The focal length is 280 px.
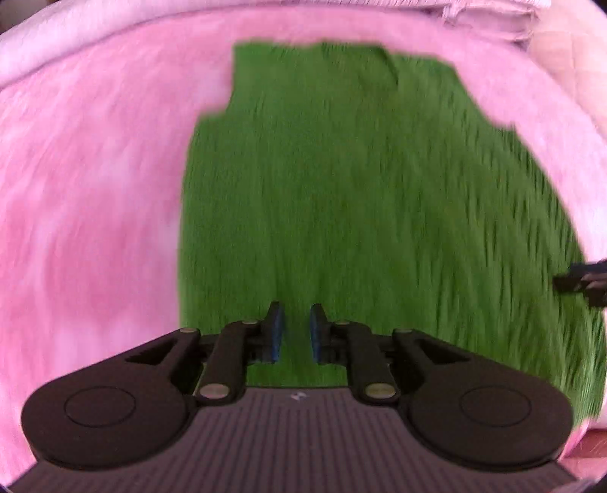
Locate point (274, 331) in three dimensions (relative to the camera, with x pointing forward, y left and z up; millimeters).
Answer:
(107, 10, -33)

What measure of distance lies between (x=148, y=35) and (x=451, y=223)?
54.4cm

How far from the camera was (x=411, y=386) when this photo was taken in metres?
0.071

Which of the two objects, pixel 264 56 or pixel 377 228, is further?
pixel 264 56

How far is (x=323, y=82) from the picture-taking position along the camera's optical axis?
0.902 feet

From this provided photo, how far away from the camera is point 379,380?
0.214ft

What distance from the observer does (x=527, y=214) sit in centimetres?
21.8

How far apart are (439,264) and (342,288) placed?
2.90 inches

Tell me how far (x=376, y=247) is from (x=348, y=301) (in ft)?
0.142

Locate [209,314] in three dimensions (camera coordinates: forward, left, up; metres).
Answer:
(0.164, 0.054, -0.042)

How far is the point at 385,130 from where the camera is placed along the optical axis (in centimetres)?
24.5

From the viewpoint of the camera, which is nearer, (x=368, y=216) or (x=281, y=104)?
(x=368, y=216)

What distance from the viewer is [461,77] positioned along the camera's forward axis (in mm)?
356

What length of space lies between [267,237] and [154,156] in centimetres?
14.0

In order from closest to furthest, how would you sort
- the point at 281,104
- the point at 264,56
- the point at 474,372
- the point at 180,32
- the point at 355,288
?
the point at 474,372 < the point at 355,288 < the point at 281,104 < the point at 264,56 < the point at 180,32

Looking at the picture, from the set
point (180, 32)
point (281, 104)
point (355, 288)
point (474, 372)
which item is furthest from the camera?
point (180, 32)

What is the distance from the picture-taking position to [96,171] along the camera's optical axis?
0.219 meters

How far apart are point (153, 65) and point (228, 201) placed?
0.290 metres

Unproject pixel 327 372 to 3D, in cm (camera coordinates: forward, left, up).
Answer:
(15.4, -1.7, -7.4)

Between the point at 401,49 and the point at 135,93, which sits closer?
the point at 135,93

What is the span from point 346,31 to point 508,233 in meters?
0.407

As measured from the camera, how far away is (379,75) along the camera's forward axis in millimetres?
295

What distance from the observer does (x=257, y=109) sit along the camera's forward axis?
248 millimetres
